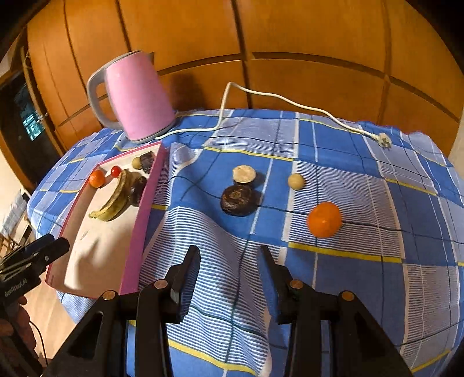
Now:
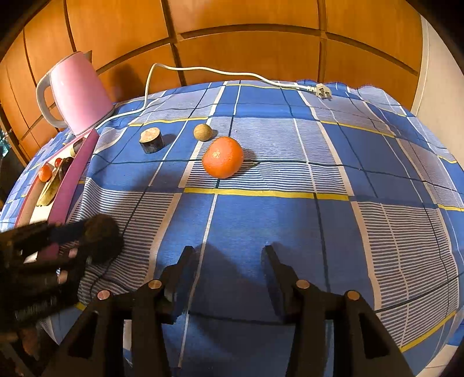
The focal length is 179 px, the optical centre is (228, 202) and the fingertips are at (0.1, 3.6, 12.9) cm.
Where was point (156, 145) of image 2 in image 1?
[250, 185]
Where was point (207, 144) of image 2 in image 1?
[300, 195]
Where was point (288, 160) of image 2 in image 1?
[365, 223]
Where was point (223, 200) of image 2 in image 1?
[322, 259]
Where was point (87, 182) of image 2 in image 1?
[171, 210]
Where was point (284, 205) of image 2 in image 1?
[362, 266]
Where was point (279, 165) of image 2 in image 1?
[359, 227]
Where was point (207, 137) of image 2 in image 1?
[299, 187]
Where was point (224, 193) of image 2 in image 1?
[322, 252]
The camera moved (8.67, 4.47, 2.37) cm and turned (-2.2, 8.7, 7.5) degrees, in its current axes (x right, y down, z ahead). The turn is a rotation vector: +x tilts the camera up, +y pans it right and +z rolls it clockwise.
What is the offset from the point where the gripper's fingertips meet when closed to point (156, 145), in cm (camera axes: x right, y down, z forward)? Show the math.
Match in image 1: (250, 185)
Lens distortion: too large to triangulate
Depth by eye ≈ 21.7 cm
Right of the camera ≈ -9.6 cm
Down from the camera ≈ -7.6 cm
From the fingertips = (right, down, depth) − fingertips = (-9.6, -7.6, 21.7) − (0.1, 3.6, 12.9) = (-9.7, -11.2, 8.8) cm
Is that point where the fingertips would close? no
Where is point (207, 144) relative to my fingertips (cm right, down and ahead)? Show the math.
Match in image 1: (300, 195)
Lens distortion: too large to triangulate
Depth by eye ≈ 22.1 cm
Right of the camera ≈ -2.7 cm
Down from the camera ≈ -7.4 cm
From the fingertips = (right, down, depth) − fingertips = (-2.7, -7.4, 22.1) − (0.1, 3.6, 12.9) = (-2.8, -11.0, 9.2) cm
Is that point where the fingertips would close? no
